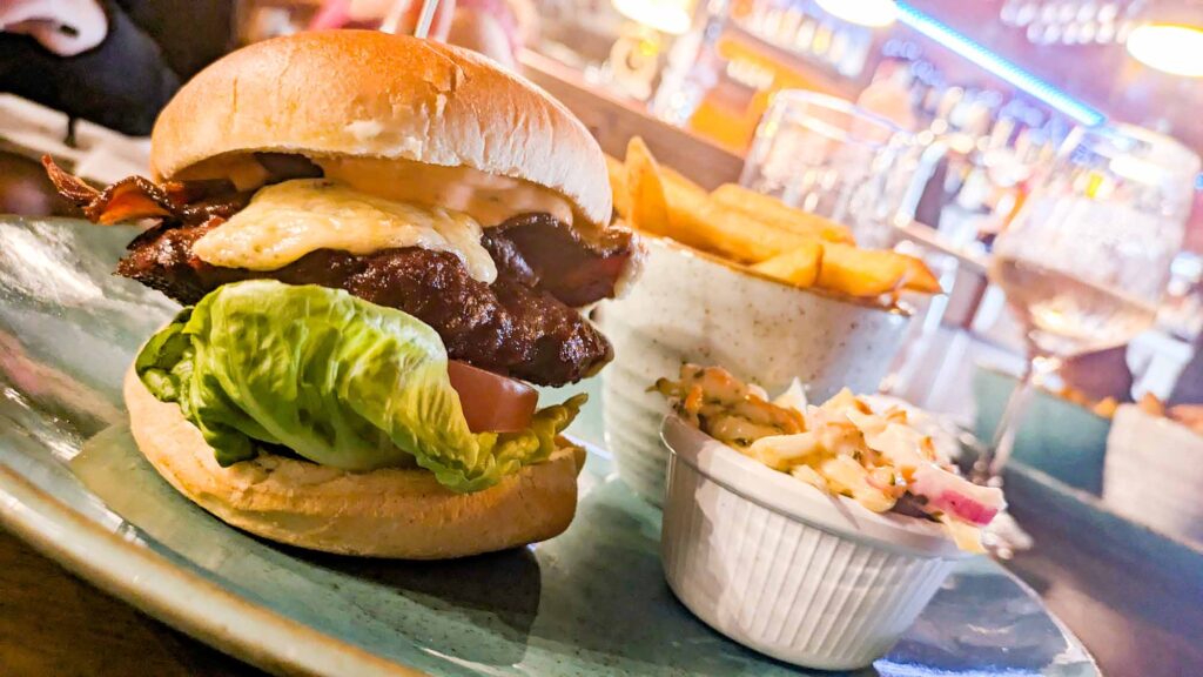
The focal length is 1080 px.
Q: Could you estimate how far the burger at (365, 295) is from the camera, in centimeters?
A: 23.0 centimeters
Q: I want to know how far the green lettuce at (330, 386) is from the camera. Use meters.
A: 0.216 meters
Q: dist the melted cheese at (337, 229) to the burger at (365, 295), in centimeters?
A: 1.5 centimeters
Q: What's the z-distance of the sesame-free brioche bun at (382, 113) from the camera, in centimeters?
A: 23.0 centimeters
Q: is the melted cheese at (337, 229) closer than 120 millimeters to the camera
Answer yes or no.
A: no
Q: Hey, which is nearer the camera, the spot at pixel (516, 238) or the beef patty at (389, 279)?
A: the beef patty at (389, 279)
